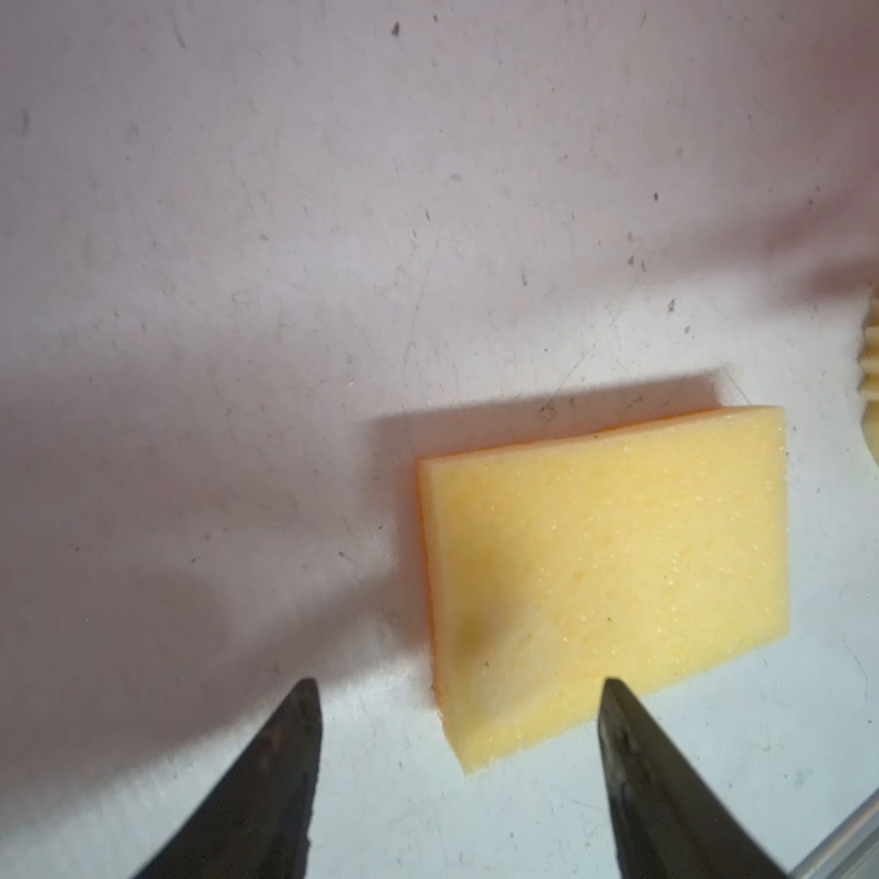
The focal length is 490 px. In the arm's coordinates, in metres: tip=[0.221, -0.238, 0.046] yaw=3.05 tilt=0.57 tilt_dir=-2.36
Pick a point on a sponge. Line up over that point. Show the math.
Sponge: at (608, 544)
Spot straight below the gripper: (397, 632)
Offset right in the picture ≈ 0.050 m
Offset up in the picture ≈ 0.023 m
Picture right, in the arm's axes = (cos(yaw), sin(yaw)) = (cos(3.05), sin(3.05)) = (-0.996, 0.091)
Picture up, in the arm's axes = (-sin(yaw), cos(yaw)) = (-0.091, -0.996)
Move = offset right × picture right + offset up × picture up = 0.050 × (-0.996, 0.091) + 0.023 × (-0.091, -0.996) = (-0.052, -0.018) m
Target = tip + move = (0.221, -0.238) + (-0.052, -0.018) = (0.169, -0.256) m
Length of the move = √((-0.052)² + (-0.018)²) = 0.055 m
Lined up to begin with (within 0.02 m)? 0.055 ≥ 0.02, so no
